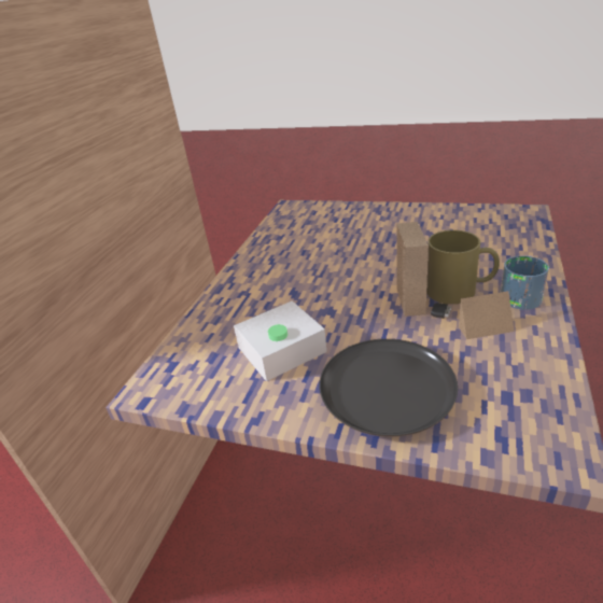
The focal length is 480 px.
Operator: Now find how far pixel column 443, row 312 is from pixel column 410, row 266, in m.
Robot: 0.11
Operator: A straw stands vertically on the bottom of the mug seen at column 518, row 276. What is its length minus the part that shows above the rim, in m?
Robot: 0.06
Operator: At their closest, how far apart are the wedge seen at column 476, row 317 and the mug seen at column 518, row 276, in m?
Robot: 0.04
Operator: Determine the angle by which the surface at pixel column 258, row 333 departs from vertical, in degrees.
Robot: 90
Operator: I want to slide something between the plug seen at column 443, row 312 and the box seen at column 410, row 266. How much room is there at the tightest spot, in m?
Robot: 0.01
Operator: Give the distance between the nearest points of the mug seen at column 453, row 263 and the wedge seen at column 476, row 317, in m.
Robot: 0.06
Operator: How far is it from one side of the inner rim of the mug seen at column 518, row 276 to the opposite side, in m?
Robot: 0.07
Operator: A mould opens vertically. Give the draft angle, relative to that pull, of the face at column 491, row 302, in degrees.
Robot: 31
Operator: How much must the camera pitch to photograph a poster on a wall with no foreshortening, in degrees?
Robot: 34
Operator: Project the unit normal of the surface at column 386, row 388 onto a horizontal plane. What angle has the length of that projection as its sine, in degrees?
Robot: 0
